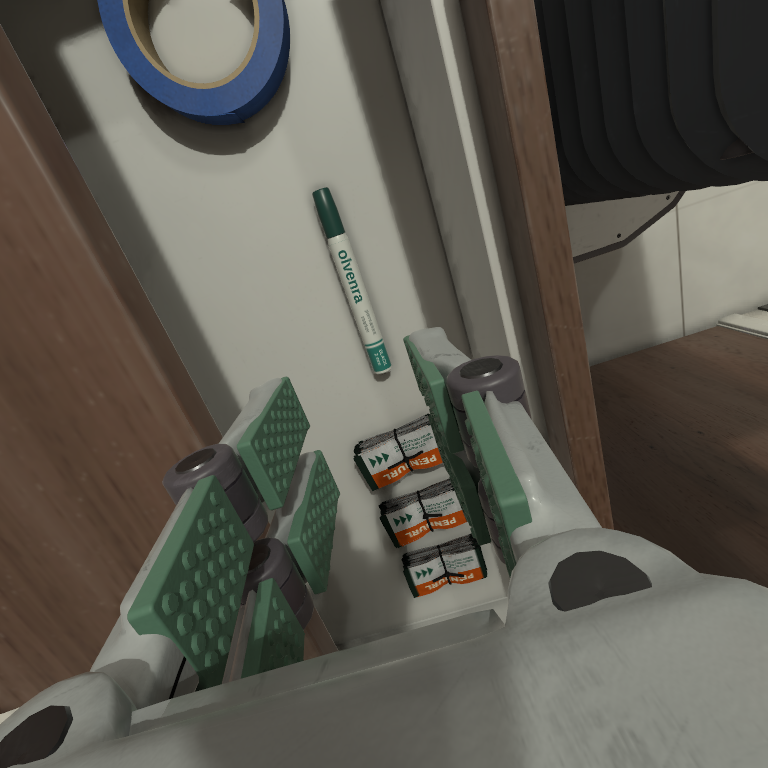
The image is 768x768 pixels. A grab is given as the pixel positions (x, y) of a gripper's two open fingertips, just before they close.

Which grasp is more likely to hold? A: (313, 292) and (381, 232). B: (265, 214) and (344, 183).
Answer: A

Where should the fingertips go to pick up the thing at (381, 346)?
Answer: [[332, 293], [376, 278]]

